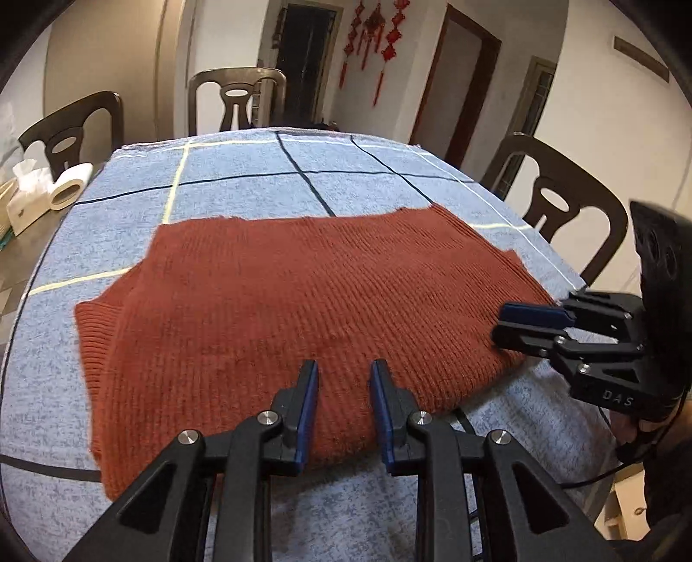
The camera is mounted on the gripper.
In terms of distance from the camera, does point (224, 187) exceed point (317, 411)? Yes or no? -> yes
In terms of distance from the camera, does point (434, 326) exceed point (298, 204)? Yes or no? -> no
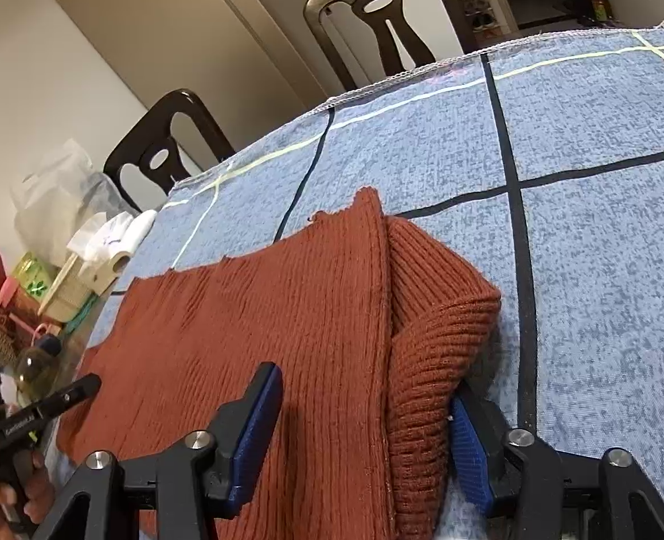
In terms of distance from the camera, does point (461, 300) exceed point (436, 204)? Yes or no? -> no
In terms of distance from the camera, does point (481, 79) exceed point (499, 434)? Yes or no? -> yes
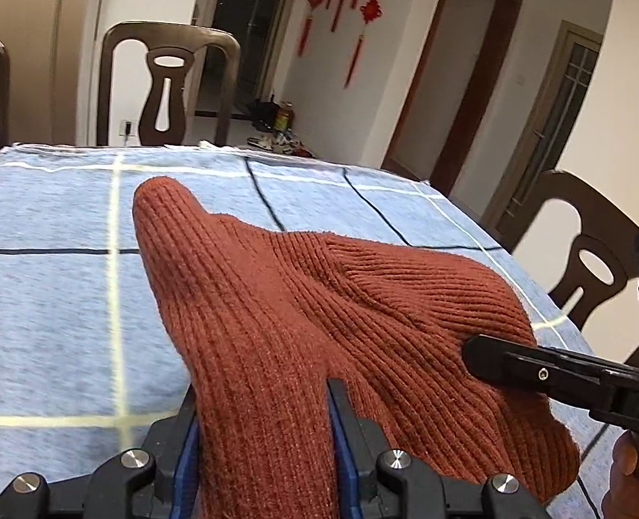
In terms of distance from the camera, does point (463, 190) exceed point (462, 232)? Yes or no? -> yes
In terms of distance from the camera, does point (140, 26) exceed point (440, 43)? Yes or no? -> no
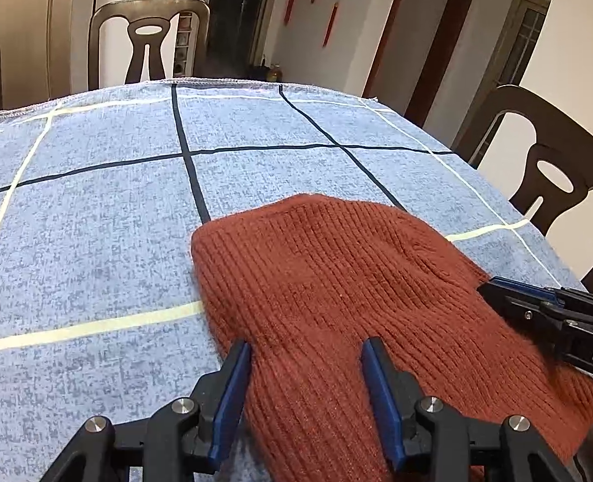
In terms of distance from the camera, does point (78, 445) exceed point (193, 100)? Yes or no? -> no
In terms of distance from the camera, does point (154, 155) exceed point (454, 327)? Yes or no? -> yes
